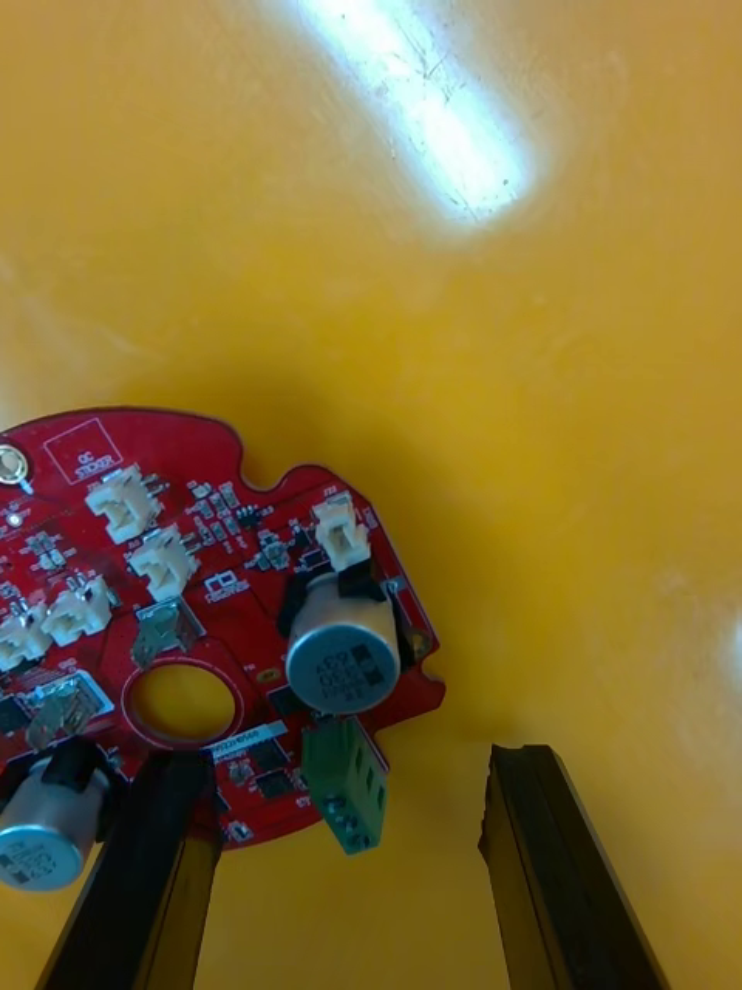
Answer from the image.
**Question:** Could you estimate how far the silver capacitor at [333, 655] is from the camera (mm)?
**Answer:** 83 mm.

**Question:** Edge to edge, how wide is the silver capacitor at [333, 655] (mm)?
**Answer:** 16 mm.

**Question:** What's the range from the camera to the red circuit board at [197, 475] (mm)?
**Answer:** 90 mm.

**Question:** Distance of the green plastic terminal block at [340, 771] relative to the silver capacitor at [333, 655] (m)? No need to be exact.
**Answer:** 0.03 m.

